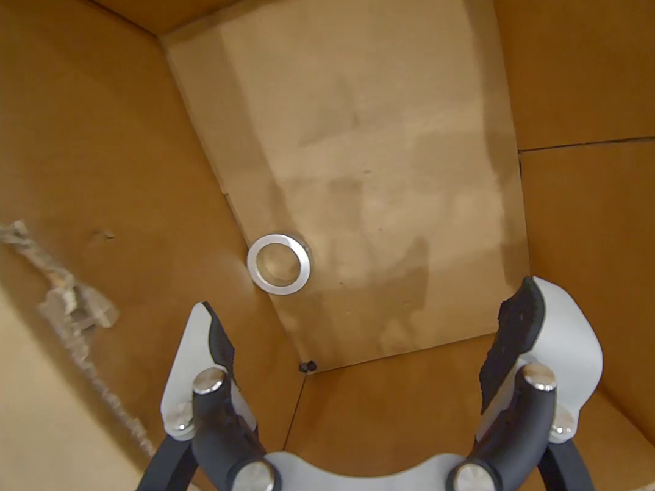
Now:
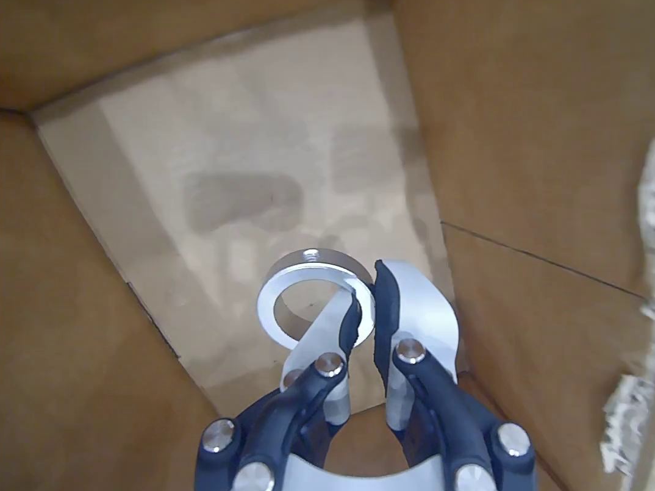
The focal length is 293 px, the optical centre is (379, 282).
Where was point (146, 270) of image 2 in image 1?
[242, 183]
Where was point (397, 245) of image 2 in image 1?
[470, 170]
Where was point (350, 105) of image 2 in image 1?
[434, 30]
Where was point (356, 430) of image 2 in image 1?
[412, 365]
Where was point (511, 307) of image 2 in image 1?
[591, 218]
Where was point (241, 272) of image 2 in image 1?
[320, 190]
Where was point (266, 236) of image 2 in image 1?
[347, 157]
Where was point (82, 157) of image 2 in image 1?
[200, 76]
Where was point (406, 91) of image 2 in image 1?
[489, 16]
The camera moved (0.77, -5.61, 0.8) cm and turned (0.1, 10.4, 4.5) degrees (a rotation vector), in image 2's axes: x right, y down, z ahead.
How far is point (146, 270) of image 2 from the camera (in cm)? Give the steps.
Match in image 1: (242, 183)
Lens distortion: too large to triangulate
Estimated depth ≈ 18.5 cm
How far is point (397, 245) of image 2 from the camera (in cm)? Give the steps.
Match in image 1: (470, 170)
Lens distortion: small
Without the rotation = (470, 170) rotated by (-0.1, -10.4, -4.5) degrees = (406, 170)
Parallax in y = 170 − 245 = -75 px
Pixels from centre = 170 − 282 = -112 px
Depth = (focal length × move down − pixels from centre × move ahead) ÷ parallax = (293 × (-5.61) − (-112) × 0.8) ÷ (-75) = (-1643.73 − (-89.6)) ÷ (-75) = -1554.13 ÷ (-75) = 20.7 cm
